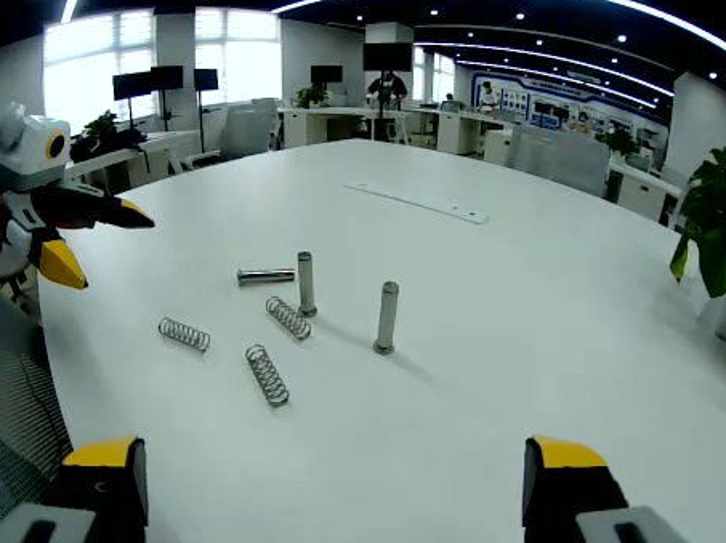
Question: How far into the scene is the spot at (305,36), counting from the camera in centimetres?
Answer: Roughly 479.6 centimetres.

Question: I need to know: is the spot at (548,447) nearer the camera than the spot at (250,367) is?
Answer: yes

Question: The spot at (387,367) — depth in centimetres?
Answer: It's about 25.0 centimetres away.

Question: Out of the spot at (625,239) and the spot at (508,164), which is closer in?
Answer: the spot at (625,239)

